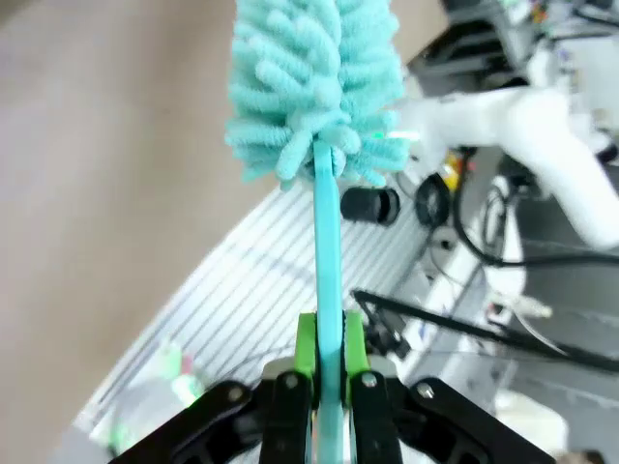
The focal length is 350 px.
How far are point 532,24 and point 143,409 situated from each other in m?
2.552

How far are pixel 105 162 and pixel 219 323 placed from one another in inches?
14.43

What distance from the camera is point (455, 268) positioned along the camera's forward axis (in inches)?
34.82

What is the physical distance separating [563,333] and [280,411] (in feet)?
9.442

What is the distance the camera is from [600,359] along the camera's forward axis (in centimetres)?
30.7

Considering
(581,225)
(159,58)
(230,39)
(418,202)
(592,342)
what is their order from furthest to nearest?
(592,342) > (418,202) > (581,225) > (230,39) > (159,58)

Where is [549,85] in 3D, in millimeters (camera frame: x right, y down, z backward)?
(1482, -933, -1657)

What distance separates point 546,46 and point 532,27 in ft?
0.521

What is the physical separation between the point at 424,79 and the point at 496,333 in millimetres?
2061

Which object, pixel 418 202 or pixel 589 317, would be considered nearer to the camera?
pixel 418 202

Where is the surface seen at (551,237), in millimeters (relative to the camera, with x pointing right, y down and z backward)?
(2175, 6, -2627)

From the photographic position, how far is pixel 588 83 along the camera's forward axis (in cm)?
223.1

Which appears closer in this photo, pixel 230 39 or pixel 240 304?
pixel 230 39

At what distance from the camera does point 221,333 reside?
61.2cm

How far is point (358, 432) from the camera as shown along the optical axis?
0.079m

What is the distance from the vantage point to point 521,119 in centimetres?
52.2

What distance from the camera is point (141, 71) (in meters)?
0.337

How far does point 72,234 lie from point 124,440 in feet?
1.321

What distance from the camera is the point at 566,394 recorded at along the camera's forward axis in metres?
1.790

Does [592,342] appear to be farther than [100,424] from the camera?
Yes

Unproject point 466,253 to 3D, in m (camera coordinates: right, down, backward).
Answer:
(0.441, 0.048, -0.917)

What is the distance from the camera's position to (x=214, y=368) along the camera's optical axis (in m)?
0.606

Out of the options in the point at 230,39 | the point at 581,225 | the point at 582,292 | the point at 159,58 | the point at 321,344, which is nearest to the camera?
the point at 321,344
